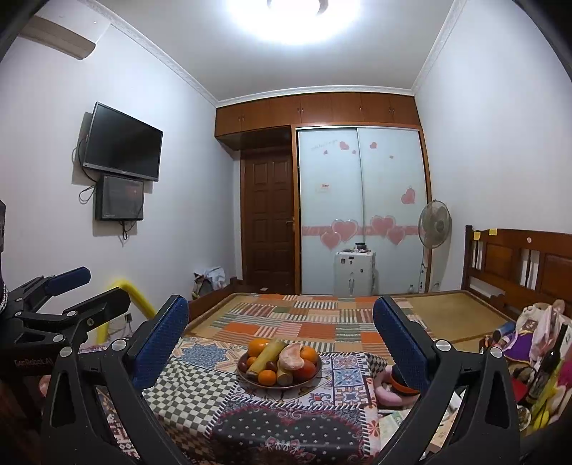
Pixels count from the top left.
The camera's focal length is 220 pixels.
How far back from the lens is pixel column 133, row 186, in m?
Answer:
The camera is 1.301 m from pixel column 133, row 186.
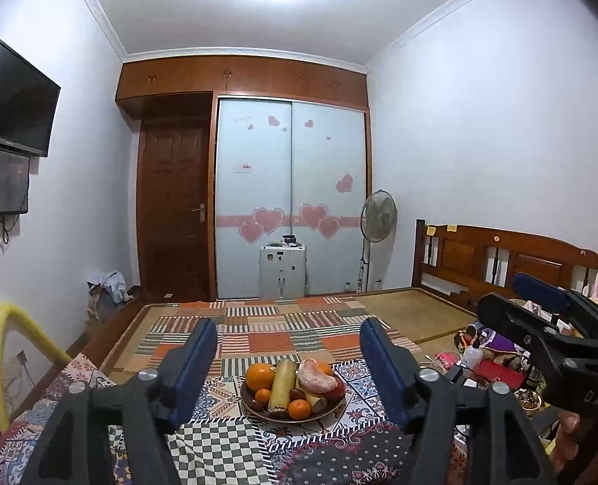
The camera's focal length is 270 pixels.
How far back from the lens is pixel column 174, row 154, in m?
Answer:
The camera is 2.638 m from pixel column 174, row 154.
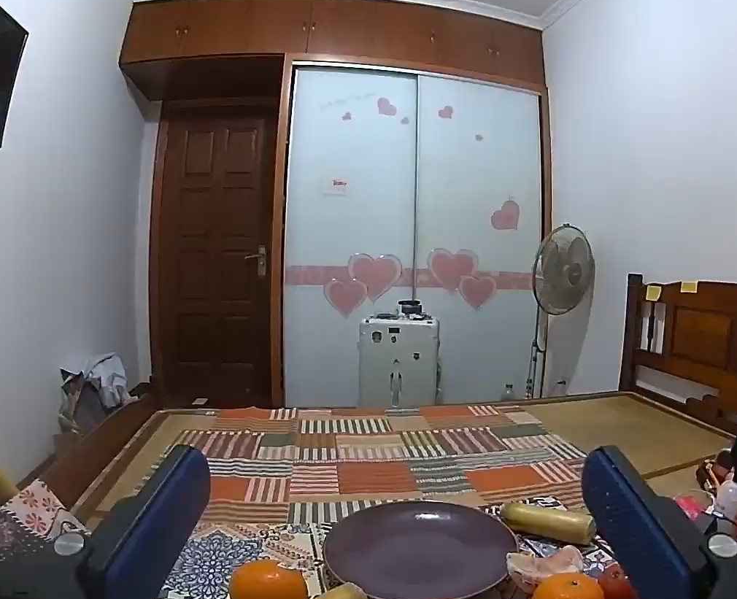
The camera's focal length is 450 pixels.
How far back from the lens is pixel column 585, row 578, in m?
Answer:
The camera is 0.289 m from pixel column 585, row 578.
